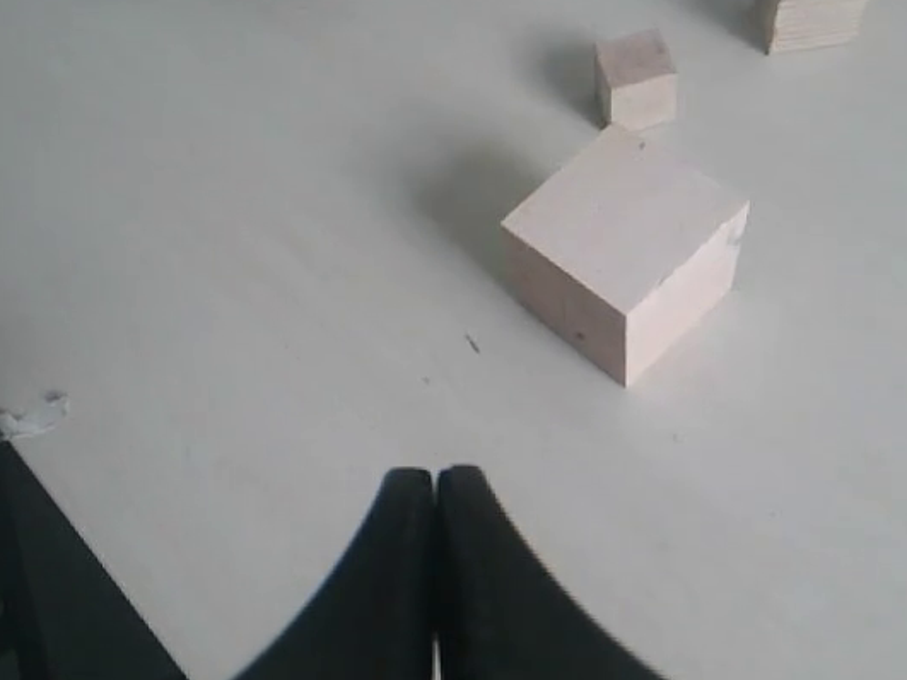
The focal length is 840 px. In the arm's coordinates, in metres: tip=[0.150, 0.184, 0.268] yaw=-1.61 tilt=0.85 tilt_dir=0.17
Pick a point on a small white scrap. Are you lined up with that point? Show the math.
Small white scrap: at (26, 416)
Where the gripper would land if it went straight down: (566, 665)
Error right in the picture ≈ -0.303 m
Error up in the picture ≈ 0.136 m
Picture right, in the arm's axes = (cos(yaw), sin(yaw)) = (cos(-1.61), sin(-1.61)) = (-0.039, -0.999)
Picture up, in the arm's axes = (-sin(yaw), cos(yaw)) = (0.999, -0.039)
Move = error right × picture right + error up × picture up = -0.303 × (-0.039, -0.999) + 0.136 × (0.999, -0.039) = (0.148, 0.297) m
Goal = tip + move = (0.150, 0.184) + (0.148, 0.297) = (0.298, 0.481) m
Length of the move = √(0.148² + 0.297²) = 0.332 m
Lined up (within 0.02 m)? 0.332 ≥ 0.02, so no
